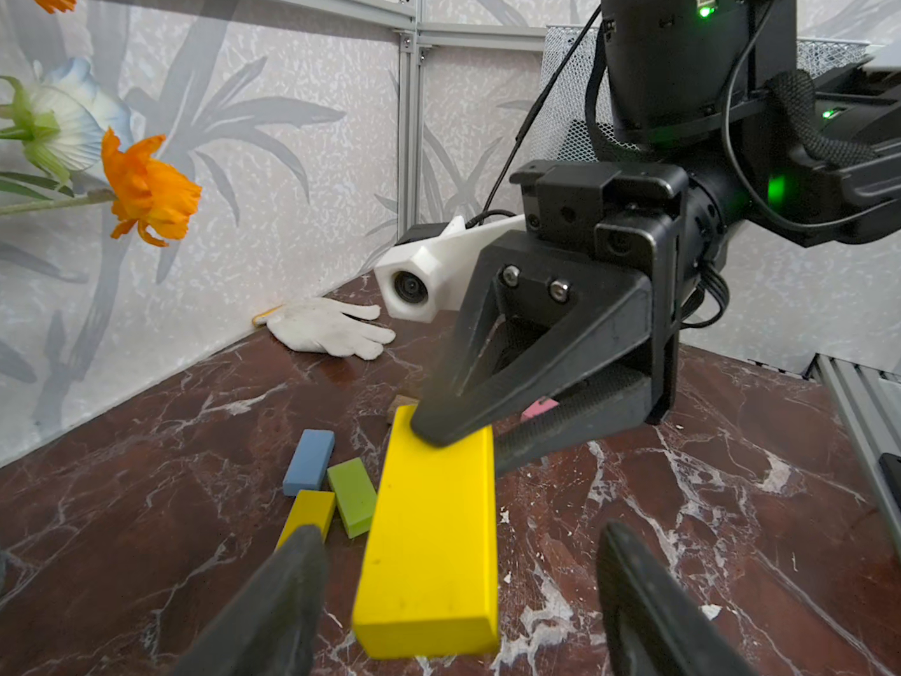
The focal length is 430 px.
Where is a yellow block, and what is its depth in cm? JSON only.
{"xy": [427, 586], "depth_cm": 9.0}
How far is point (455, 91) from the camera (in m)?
0.774
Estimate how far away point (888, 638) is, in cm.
30.9
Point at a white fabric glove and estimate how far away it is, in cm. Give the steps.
Pixel: (308, 324)
Edge pixels: (255, 317), (394, 335)
Size in the image = √((394 − 255)² + (335 − 317)²) = 140 px
Physical size ≈ 19.9 cm
Depth = focal length × physical size ÷ size in the image = 430 × 19.9 ÷ 140 = 61.1 cm
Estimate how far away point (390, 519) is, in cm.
10.4
